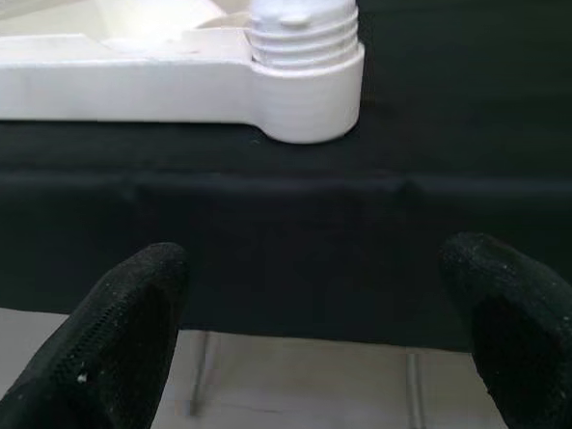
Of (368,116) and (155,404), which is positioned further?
(368,116)

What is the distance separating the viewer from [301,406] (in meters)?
0.82

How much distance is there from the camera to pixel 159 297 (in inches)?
3.07

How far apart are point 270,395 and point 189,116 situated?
0.76 meters

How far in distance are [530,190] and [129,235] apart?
19.7cm

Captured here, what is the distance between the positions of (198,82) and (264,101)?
40 mm

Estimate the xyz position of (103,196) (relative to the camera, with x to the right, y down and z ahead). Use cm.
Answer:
(-9.5, -1.0, 20.2)

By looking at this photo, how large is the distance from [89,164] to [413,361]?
818 millimetres

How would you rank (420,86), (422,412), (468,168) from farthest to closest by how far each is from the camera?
(422,412)
(420,86)
(468,168)

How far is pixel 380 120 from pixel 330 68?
4.9cm

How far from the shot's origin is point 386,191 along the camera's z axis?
0.597ft

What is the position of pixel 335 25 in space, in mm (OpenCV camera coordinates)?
(23, -87, 180)

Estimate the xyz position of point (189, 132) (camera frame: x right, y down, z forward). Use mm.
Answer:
(-56, -48, 227)

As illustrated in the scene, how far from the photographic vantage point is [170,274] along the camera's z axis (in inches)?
3.32

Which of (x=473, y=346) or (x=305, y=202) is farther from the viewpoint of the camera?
(x=305, y=202)

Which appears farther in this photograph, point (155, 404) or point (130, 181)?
point (130, 181)

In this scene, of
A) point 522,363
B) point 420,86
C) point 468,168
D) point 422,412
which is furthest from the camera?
point 422,412

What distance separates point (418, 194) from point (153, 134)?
0.496 ft

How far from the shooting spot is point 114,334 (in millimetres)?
64

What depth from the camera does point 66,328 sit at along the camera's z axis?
0.06 meters

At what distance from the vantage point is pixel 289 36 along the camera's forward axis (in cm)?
17.8

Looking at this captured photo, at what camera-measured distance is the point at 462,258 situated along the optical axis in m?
0.09

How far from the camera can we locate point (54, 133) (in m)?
0.24
